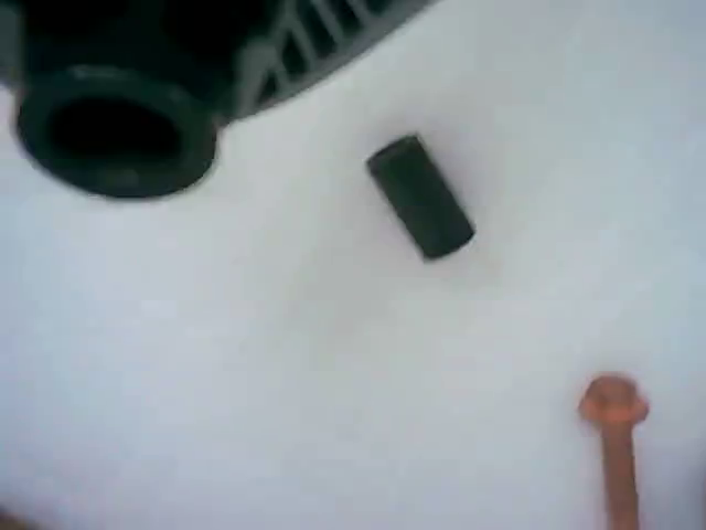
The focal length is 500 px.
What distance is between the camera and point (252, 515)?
0.847ft

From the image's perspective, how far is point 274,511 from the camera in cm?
26.0

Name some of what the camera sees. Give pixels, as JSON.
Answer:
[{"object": "sleeve", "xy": [421, 199]}]
